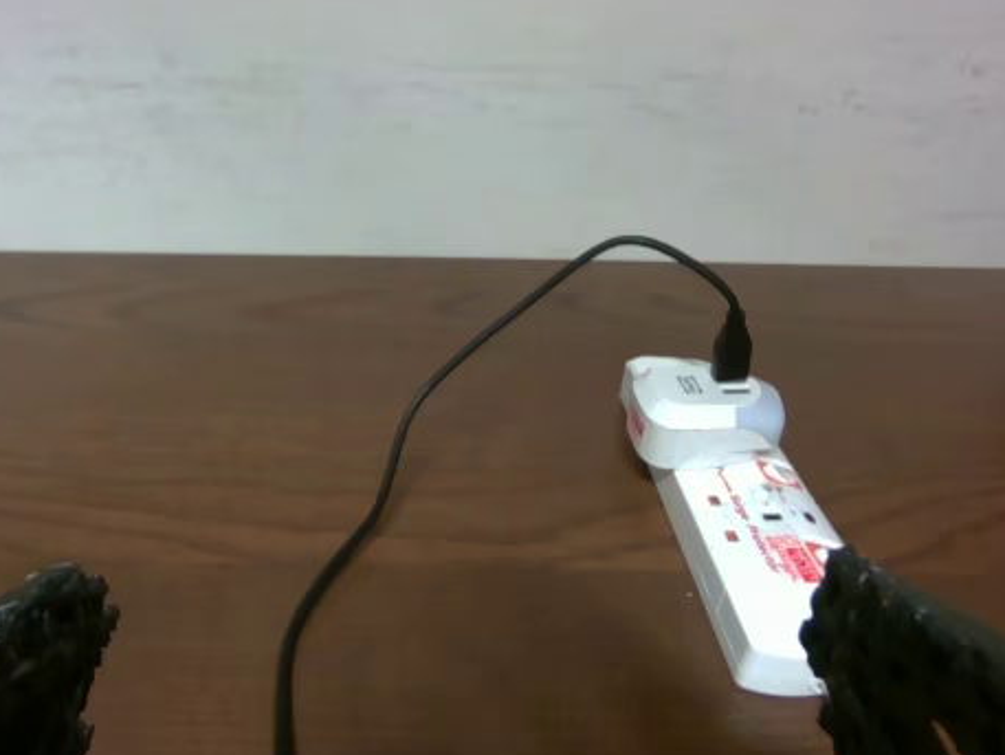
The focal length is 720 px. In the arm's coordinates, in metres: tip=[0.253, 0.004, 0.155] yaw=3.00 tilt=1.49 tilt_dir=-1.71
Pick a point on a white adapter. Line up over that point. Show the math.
White adapter: at (757, 535)
Where the gripper would land: below the picture
Gap right in the picture ≈ 0.127 m
Gap up in the picture ≈ 0.156 m
Picture right, in the arm's axes = (cos(yaw), sin(yaw)) = (cos(3.00), sin(3.00)) = (-0.990, 0.141)
Picture up, in the arm's axes = (-sin(yaw), cos(yaw)) = (-0.141, -0.990)
Move = gap right * picture right + gap up * picture up = 0.127 * (-0.990, 0.141) + 0.156 * (-0.141, -0.990) = (-0.148, -0.137) m
New position = tip + move = (0.253, 0.004) + (-0.148, -0.137) = (0.105, -0.133) m
Distance to move = sqrt((-0.148)^2 + (-0.137)^2) = 0.202 m
Lined up to begin with (within 0.02 m)? 0.202 >= 0.02, so no
